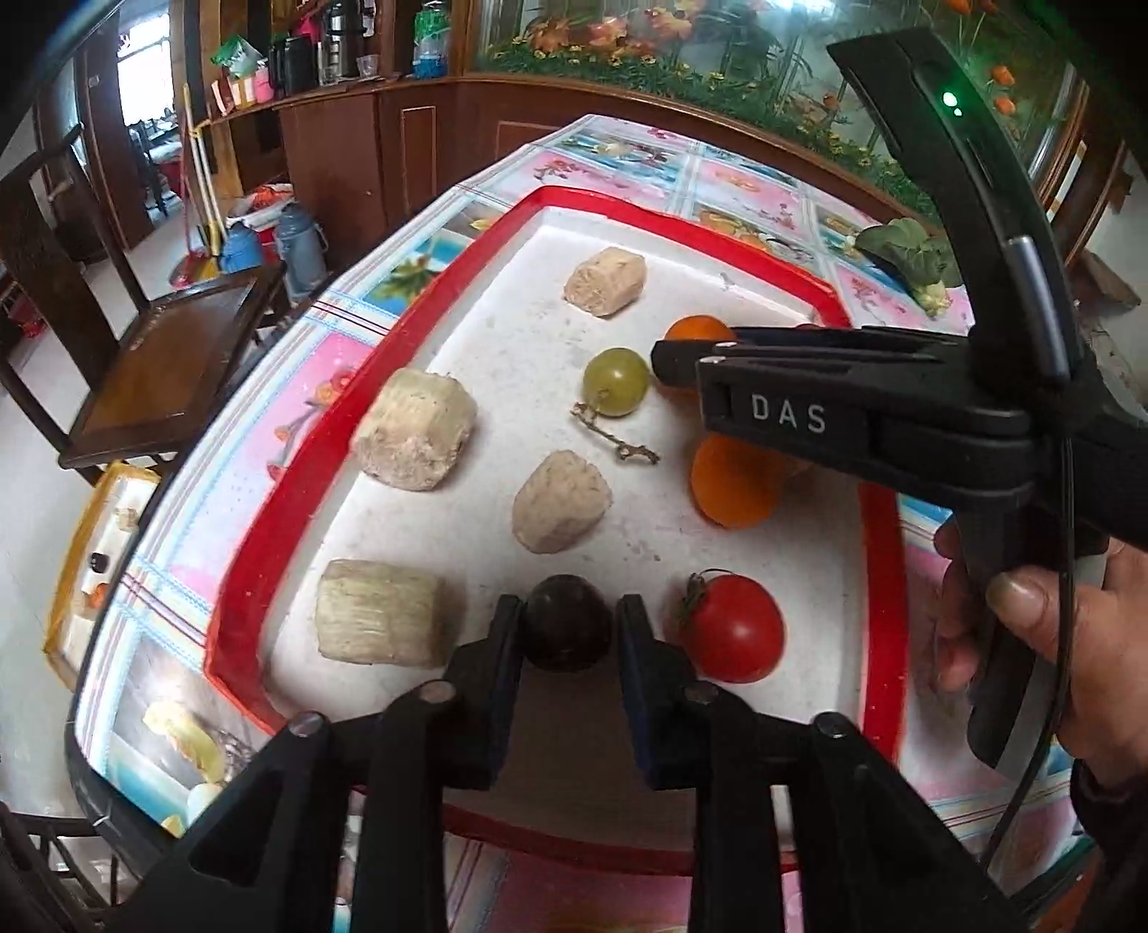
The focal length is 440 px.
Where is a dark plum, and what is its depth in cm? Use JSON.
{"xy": [565, 621], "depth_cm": 10.6}
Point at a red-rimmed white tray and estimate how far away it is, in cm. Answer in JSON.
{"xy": [302, 460], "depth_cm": 11.5}
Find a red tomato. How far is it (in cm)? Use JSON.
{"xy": [734, 626], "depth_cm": 10.8}
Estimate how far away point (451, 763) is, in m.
0.062
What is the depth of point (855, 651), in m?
0.131
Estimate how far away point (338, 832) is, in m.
0.048
